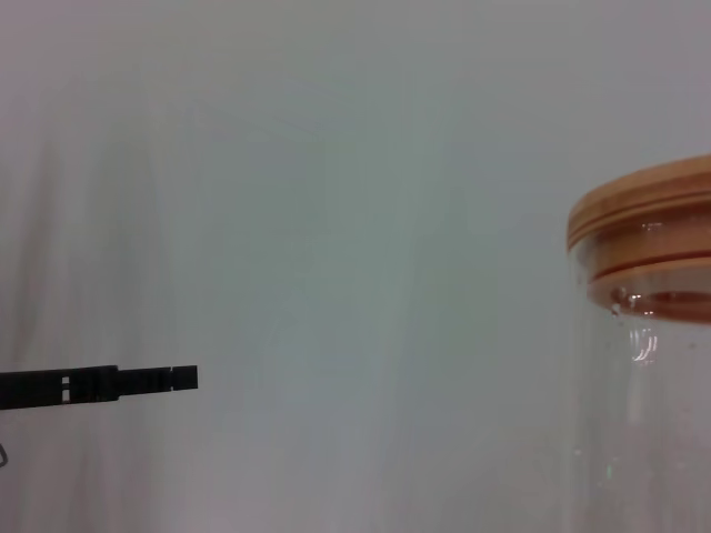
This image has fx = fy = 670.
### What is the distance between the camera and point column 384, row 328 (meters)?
0.380m.

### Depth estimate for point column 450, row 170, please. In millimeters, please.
395mm.

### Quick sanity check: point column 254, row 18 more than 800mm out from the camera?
No.

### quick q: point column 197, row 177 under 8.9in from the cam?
No.

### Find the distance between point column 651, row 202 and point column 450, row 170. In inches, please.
6.6in.

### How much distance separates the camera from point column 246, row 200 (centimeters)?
39.1cm.

